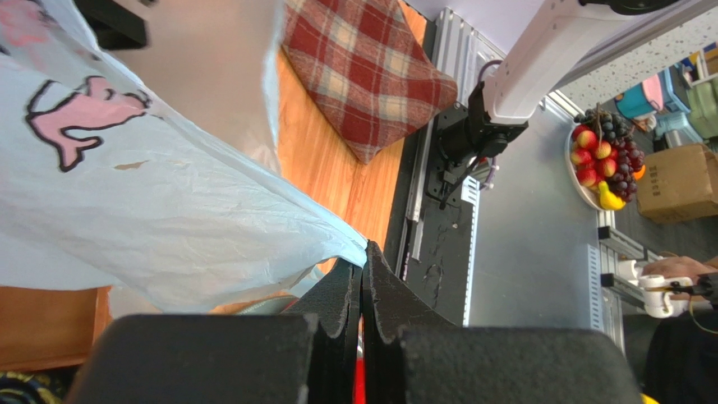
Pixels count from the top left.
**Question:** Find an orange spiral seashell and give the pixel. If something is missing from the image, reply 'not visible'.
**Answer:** not visible

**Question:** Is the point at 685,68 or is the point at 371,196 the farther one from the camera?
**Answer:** the point at 685,68

